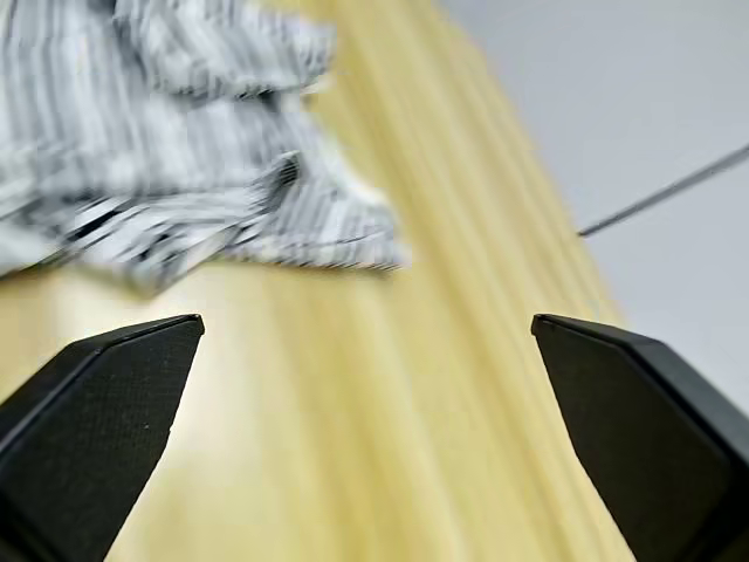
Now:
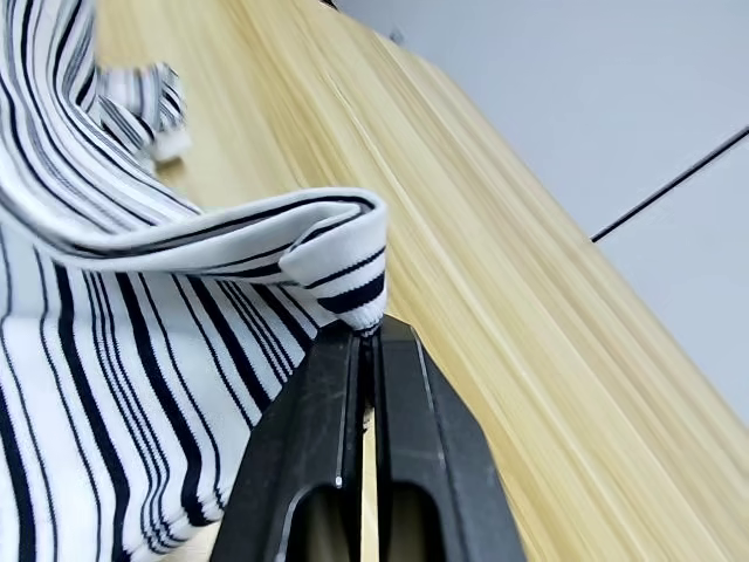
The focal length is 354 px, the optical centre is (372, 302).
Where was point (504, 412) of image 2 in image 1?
[480, 332]
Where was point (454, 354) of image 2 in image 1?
[450, 281]
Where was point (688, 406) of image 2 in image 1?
hidden
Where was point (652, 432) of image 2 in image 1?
hidden
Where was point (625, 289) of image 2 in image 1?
[595, 281]
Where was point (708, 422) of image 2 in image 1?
hidden
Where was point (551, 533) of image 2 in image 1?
[499, 416]
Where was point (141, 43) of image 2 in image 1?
out of view
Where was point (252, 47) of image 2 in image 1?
out of view
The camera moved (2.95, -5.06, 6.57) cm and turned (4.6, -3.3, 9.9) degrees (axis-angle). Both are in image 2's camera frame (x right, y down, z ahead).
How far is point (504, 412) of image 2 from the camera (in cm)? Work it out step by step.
In image 1: (480, 332)
Lens distortion: small
With the camera's turn undone = (480, 332) rotated by (-4.6, 3.3, -9.9) degrees = (510, 340)
Disparity in y = 340 - 412 = -72 px
Pixels from centre = 340 - 302 = 38 px
Depth = (focal length * move down - pixels from centre * move ahead) / disparity = (354 * (-5.06) - 38 * 6.57) / (-72) = (-1791.24 - 249.66) / (-72) = -2040.9 / (-72) = 28.3 cm
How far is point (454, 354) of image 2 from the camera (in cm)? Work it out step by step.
In image 1: (450, 281)
Lens distortion: small
With the camera's turn undone = (450, 281) rotated by (-4.6, 3.3, -9.9) degrees = (469, 294)
Disparity in y = 294 - 354 = -60 px
Pixels from centre = 294 - 302 = -8 px
Depth = (focal length * move down - pixels from centre * move ahead) / disparity = (354 * (-5.06) - (-8) * 6.57) / (-60) = (-1791.24 - (-52.56)) / (-60) = -1738.68 / (-60) = 29.0 cm
